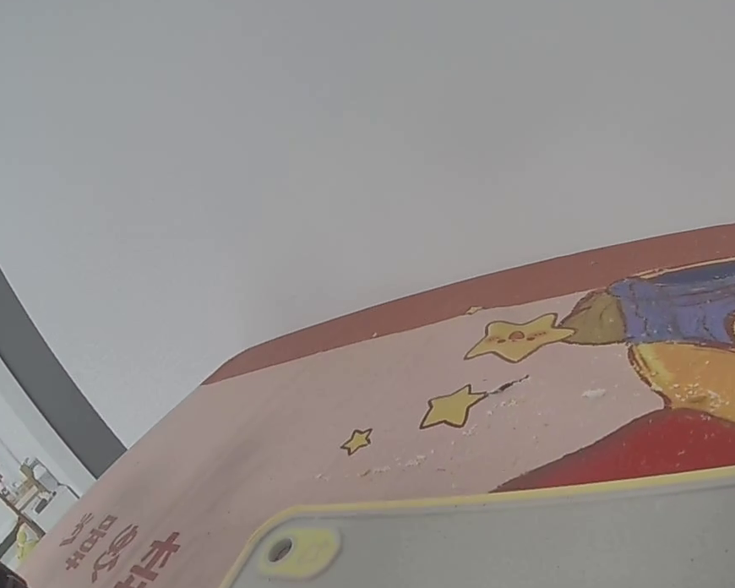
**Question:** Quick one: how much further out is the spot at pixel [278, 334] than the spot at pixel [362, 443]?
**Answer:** 0.38 metres

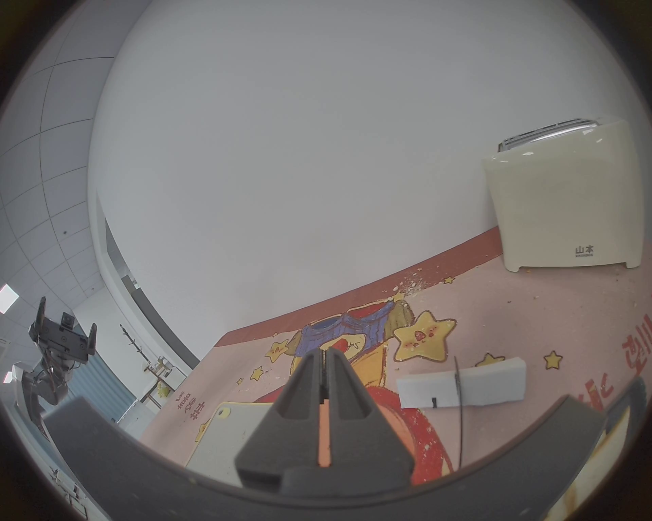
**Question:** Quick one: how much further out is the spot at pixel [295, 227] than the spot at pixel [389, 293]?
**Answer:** 0.07 metres

